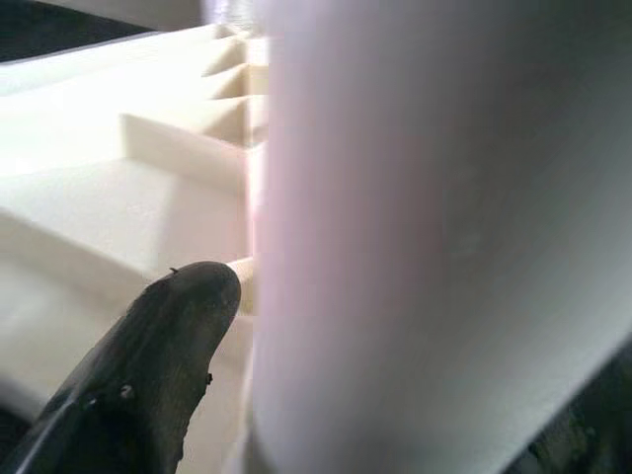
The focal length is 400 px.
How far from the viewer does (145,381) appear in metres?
0.060

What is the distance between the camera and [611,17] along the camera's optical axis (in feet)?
0.239

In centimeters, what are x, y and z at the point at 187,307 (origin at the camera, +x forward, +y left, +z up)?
(7.3, 2.4, -1.4)

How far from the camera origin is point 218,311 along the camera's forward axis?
8.3 centimetres

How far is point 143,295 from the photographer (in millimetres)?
73

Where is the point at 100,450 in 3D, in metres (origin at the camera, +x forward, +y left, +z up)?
(0.054, 0.029, -0.030)

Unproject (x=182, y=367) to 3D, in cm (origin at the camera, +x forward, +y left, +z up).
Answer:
(6.9, 2.3, -2.4)

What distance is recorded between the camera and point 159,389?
62 mm

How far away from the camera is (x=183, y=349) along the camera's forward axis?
6.9cm

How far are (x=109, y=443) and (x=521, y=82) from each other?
0.314 feet

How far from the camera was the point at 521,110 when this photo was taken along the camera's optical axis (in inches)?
3.10

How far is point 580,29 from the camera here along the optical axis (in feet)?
0.246

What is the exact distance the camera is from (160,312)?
0.068 metres
